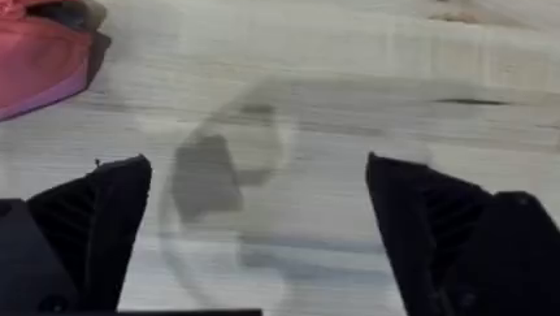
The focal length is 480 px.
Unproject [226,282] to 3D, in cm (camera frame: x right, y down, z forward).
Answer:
(-4.0, 9.3, 36.0)

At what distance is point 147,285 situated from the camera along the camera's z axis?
355 millimetres

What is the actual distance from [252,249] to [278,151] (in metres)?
0.076

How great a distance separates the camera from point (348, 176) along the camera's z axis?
1.185 ft

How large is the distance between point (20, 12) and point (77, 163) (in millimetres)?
125

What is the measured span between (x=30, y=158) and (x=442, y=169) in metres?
0.306

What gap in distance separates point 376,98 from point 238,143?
0.108 metres

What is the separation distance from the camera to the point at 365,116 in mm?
358

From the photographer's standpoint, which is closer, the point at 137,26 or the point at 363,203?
the point at 137,26

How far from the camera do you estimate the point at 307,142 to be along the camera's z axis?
1.169 ft

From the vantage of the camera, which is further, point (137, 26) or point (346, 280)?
point (346, 280)

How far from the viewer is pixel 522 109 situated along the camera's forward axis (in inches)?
14.47

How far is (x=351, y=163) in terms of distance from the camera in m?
0.360

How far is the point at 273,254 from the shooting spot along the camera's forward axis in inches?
14.23

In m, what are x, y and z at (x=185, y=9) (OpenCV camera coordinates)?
(-0.070, -0.109, 0.341)

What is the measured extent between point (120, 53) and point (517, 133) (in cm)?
30.3

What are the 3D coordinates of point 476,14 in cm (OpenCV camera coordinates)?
(14.6, -10.7, 35.9)

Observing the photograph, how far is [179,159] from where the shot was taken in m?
0.350

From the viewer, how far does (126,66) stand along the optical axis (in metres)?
0.341

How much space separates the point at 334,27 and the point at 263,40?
54 millimetres
